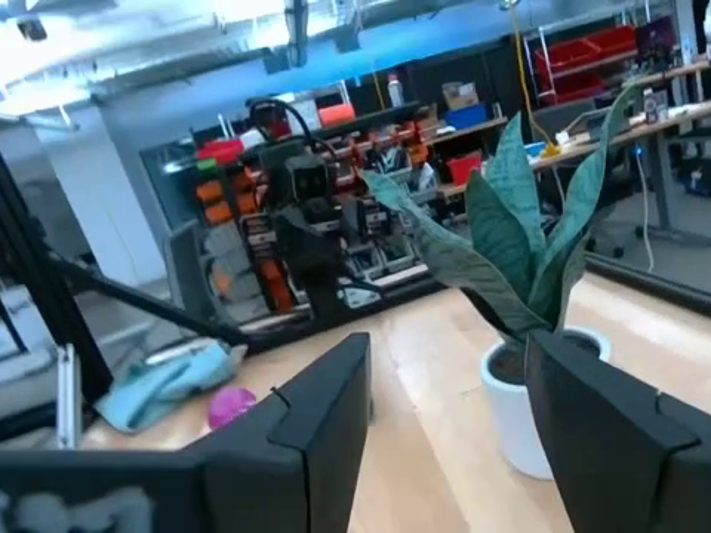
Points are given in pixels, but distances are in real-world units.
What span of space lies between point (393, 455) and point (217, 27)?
195.83 inches

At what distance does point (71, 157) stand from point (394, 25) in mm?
3322

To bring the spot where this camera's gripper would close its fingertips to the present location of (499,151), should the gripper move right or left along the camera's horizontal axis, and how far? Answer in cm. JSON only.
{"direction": "right", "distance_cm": 8.6}

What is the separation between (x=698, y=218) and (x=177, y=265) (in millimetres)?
3273

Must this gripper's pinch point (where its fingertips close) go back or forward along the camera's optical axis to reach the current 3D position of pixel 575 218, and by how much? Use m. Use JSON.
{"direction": "forward", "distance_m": 0.169}

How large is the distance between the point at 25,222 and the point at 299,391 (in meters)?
0.76

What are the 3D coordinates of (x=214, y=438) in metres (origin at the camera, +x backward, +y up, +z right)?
(-0.062, -0.022, -0.018)

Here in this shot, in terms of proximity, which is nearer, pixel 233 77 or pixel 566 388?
pixel 566 388

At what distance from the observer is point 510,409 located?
1.048 ft

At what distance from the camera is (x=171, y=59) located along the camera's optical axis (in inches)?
180.04

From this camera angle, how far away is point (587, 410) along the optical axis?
0.07 meters

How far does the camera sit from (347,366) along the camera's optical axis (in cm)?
8.6

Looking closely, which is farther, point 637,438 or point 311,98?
point 311,98

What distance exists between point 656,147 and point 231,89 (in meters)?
3.76

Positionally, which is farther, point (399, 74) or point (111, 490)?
point (399, 74)

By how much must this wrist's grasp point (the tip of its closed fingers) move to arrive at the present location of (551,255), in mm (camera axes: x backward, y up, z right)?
(-181, 26, 102)

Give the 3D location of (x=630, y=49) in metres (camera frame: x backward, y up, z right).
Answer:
(-5.090, 2.450, 3.094)

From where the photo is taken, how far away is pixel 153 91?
15.400 feet

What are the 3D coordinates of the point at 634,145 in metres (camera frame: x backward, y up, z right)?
(-2.887, 0.773, 1.783)

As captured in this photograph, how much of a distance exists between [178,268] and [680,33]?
4.53 meters

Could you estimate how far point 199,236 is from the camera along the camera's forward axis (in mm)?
2532

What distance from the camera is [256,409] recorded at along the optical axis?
0.07m

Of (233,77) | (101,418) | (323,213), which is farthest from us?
(233,77)

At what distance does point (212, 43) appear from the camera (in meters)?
4.60

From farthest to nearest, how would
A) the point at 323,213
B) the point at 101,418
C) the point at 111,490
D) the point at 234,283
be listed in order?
the point at 234,283, the point at 101,418, the point at 323,213, the point at 111,490

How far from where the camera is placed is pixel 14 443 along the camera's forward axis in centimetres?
74.7

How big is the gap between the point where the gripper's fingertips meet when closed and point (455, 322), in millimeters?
545
